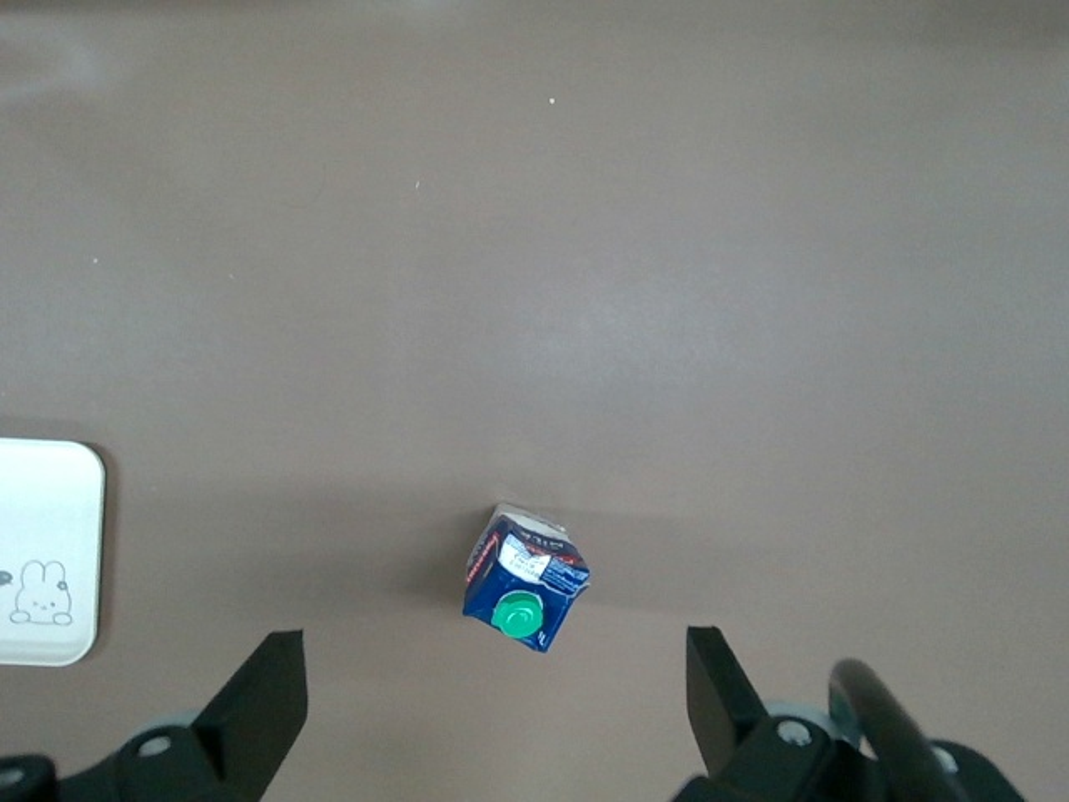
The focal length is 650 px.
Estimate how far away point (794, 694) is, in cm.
64.2
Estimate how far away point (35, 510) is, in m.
0.626
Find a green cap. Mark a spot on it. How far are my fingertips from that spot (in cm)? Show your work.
Where the fingertips would meet: at (496, 639), depth ~ 16.4 cm
Green cap: at (518, 614), depth ~ 43.8 cm
Ahead = object depth - fingertip depth = 43.8 - 16.4 = 27.4 cm
Right of the fingertips ~ -0.3 cm
Down from the fingertips ~ 8.3 cm
Total distance = sqrt(ahead**2 + right**2 + down**2) = sqrt(27.4**2 + (-0.3)**2 + 8.3**2) = 28.6 cm
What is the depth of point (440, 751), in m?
0.639
